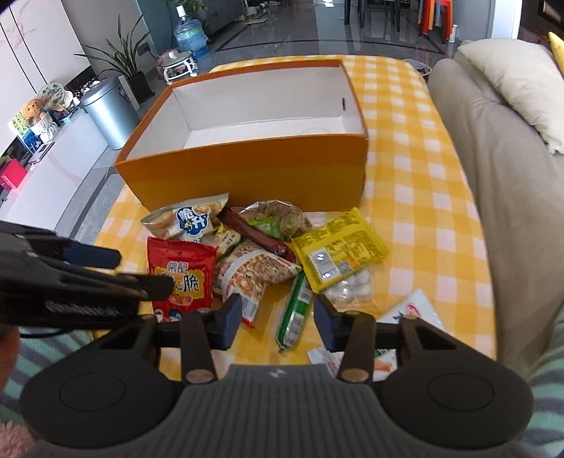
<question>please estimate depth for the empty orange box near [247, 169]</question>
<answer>Its depth is about 10.6 in.</answer>
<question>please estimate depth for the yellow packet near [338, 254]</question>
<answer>Its depth is about 10.7 in.</answer>
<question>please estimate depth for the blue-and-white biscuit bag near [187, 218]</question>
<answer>Its depth is about 10.8 in.</answer>
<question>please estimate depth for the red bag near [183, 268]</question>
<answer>Its depth is about 9.8 in.</answer>
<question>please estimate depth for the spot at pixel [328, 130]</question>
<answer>Its depth is about 15.9 in.</answer>
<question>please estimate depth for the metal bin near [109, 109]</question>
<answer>Its depth is about 41.8 in.</answer>
